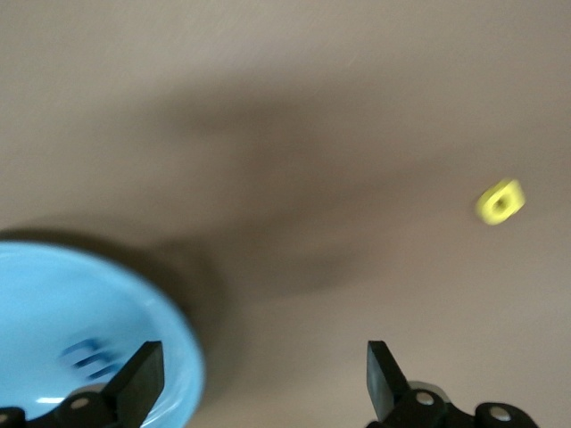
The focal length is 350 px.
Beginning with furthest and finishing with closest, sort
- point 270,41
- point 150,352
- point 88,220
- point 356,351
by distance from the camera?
point 356,351 > point 88,220 > point 270,41 > point 150,352

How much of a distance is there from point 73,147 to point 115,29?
0.213 ft

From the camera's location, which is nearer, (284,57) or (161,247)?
(284,57)

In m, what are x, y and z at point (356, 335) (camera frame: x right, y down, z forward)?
(0.053, 0.092, 0.268)

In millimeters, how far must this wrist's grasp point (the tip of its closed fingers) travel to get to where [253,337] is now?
95

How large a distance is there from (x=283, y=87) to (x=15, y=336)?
0.749ft

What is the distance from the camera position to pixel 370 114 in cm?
20.1

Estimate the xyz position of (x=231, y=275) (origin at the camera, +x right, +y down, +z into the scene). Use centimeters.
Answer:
(-3.8, 3.9, 23.1)

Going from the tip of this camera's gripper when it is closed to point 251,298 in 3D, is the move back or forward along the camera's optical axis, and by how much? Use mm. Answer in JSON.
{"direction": "forward", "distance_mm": 76}

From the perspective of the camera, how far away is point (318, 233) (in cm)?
22.7

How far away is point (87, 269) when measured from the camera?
0.205 metres

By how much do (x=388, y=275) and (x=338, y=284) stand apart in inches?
1.47

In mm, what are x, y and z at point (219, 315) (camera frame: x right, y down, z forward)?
(-49, 68, 242)

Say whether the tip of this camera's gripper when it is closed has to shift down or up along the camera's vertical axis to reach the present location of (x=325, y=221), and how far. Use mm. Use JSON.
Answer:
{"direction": "up", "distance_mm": 60}

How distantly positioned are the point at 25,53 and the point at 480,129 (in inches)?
9.94

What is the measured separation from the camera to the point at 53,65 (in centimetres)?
16.9

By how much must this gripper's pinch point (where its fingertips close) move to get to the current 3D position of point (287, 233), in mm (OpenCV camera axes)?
(10, -52, 60)

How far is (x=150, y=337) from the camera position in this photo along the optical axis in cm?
23.1

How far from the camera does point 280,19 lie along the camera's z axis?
174mm

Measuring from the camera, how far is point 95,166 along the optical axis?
0.190m

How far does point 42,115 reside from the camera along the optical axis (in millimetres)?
177

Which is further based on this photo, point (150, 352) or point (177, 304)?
point (177, 304)

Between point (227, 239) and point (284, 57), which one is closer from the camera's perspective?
point (284, 57)

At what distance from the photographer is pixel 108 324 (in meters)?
0.224

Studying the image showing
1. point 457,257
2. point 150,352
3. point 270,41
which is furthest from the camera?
point 457,257

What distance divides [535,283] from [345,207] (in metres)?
0.180

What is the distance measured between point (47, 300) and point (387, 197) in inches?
8.79
